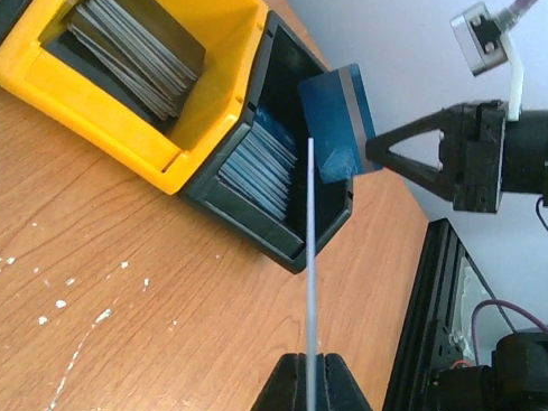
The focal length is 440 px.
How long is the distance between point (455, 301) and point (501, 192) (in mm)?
376

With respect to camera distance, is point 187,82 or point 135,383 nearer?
point 135,383

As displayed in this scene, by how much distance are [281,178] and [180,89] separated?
0.114m

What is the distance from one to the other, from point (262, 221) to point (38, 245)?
143 millimetres

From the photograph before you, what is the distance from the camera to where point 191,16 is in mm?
376

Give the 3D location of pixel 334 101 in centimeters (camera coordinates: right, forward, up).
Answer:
(4.7, 33.7, 8.0)

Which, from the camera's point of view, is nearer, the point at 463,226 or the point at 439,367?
the point at 439,367

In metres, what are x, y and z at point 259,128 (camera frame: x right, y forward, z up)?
(-0.012, 0.395, 0.068)

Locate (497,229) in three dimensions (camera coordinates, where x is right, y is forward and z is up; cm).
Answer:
(35.8, 67.9, -3.8)

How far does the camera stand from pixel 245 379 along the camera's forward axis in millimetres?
311

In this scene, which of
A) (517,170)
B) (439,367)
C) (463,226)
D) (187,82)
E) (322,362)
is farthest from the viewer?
(463,226)

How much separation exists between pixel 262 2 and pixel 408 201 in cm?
37.2

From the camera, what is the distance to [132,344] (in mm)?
263

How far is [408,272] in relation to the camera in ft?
1.801

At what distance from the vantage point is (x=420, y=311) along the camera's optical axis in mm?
527

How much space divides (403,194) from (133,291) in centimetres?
44.8

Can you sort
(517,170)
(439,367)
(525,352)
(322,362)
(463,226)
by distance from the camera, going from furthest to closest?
(463,226)
(439,367)
(525,352)
(517,170)
(322,362)

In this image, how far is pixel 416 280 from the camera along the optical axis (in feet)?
1.849

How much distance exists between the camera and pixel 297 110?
17.00 inches

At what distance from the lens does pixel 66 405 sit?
0.227 m

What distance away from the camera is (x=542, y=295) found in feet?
2.327

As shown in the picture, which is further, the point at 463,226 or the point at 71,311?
the point at 463,226

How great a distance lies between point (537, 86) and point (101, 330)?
0.576 m
